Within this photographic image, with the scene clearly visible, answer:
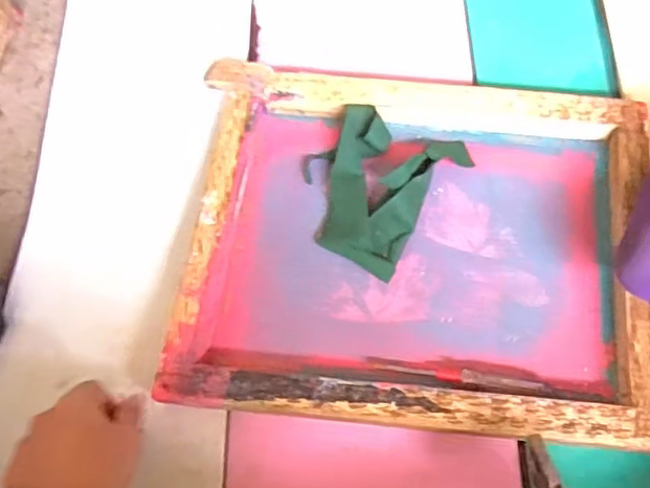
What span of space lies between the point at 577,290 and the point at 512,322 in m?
0.074

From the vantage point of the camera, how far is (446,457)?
578 millimetres

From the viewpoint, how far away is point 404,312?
0.632 metres

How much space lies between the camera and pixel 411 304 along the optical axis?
0.635m

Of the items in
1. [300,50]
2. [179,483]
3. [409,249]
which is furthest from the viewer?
[300,50]

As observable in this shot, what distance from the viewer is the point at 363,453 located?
58.9cm

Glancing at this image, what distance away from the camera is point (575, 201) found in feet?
2.118

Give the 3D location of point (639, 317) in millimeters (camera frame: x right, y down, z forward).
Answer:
(302, 71, 575)

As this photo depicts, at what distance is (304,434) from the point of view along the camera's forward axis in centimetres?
59.9

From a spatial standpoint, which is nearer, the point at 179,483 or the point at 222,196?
the point at 179,483

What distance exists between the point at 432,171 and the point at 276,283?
8.13 inches

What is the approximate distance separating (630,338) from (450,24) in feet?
1.426

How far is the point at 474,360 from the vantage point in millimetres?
601

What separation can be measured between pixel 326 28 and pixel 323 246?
11.74 inches

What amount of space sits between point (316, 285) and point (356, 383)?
113mm

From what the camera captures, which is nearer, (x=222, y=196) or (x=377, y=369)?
(x=377, y=369)

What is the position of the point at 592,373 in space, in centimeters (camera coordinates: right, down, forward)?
(26.2, 12.6, 58.9)

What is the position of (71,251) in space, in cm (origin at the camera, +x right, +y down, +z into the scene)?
(-26.9, 0.8, 69.9)

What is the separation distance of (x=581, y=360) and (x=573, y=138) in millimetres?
245

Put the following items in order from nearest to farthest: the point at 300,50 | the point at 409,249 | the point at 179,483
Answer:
the point at 179,483 → the point at 409,249 → the point at 300,50

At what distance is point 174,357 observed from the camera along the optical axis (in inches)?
23.62

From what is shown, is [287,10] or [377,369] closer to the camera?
[377,369]

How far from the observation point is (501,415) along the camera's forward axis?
55.6cm
